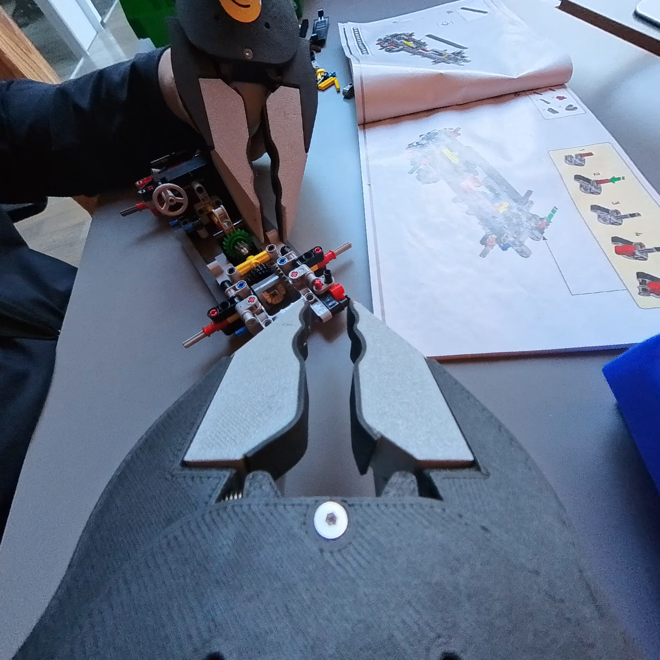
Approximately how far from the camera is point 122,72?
0.237 metres

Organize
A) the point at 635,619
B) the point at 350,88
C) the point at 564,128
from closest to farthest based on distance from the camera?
1. the point at 635,619
2. the point at 564,128
3. the point at 350,88

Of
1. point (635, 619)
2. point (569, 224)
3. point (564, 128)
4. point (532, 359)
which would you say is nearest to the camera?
point (635, 619)

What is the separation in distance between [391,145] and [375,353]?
0.818 ft

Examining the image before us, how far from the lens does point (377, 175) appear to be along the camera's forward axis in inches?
9.73

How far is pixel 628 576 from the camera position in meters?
0.111

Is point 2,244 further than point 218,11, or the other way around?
point 2,244

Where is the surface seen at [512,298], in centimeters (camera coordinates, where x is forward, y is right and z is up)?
(17.2, 11.3, 1.9)

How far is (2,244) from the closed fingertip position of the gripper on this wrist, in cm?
28.9

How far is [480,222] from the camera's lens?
0.202m

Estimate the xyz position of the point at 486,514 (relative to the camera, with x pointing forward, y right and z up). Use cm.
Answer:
(5.4, 3.1, -3.6)

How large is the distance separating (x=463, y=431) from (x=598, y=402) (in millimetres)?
124

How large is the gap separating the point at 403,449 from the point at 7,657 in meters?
0.229

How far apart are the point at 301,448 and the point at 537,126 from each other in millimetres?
320

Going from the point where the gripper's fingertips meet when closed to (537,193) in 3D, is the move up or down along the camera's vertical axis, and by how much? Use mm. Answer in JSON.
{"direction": "up", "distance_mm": 87}

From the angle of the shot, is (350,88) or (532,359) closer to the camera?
(532,359)

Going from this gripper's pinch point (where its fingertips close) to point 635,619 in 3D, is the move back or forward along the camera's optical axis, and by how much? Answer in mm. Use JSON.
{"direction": "back", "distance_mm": 47}

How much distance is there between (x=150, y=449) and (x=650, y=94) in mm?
424

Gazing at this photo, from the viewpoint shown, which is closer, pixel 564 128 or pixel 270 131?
pixel 270 131

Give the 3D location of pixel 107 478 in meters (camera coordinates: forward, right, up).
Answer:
(0.167, -0.134, -0.090)

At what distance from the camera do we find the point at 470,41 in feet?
0.998

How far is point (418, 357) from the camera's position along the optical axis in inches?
3.76

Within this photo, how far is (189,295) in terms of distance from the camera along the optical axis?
8.84 inches

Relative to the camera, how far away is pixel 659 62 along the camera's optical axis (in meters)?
0.253

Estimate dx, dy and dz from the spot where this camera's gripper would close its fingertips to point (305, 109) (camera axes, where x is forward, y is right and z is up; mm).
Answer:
(43, -17, 142)

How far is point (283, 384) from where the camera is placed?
0.084 metres

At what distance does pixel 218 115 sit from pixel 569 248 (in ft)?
0.797
